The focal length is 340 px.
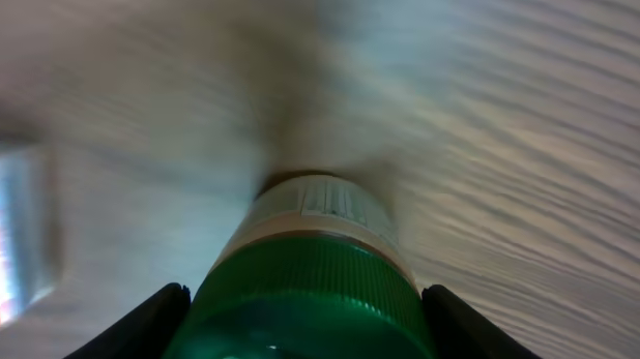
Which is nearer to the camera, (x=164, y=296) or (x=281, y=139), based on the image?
(x=164, y=296)

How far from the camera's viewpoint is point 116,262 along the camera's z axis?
0.160 meters

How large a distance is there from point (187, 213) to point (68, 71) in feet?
0.242

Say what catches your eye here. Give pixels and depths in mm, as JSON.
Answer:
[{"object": "green ribbed cap", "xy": [311, 296], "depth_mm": 66}]

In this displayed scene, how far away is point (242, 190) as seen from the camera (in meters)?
0.149

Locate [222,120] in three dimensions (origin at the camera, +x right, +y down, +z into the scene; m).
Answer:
(-0.040, -0.024, 0.138)

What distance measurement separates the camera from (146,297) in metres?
0.167

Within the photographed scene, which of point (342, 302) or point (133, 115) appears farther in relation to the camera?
point (133, 115)

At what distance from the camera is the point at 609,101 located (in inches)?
5.53

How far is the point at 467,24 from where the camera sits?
129 millimetres

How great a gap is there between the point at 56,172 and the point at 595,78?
0.230 metres

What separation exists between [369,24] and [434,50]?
0.028m

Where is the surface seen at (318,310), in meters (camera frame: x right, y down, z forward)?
(0.000, 0.026, 0.066)

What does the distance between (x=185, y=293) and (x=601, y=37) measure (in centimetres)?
17.4

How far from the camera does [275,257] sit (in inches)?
3.05

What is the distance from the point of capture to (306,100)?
0.137 meters

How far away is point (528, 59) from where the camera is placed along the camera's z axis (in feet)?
0.438
